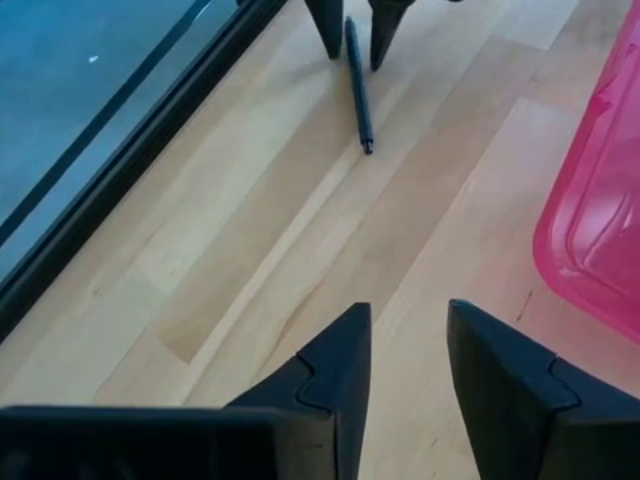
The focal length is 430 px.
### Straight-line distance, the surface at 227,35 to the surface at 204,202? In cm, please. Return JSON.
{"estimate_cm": 16}

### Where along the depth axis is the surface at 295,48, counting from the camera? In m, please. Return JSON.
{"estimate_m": 0.39}

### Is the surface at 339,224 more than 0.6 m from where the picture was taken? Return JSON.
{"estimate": false}

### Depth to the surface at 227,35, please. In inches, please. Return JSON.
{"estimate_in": 16}

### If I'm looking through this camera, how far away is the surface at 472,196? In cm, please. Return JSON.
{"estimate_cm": 29}

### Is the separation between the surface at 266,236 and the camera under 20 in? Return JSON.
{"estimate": true}

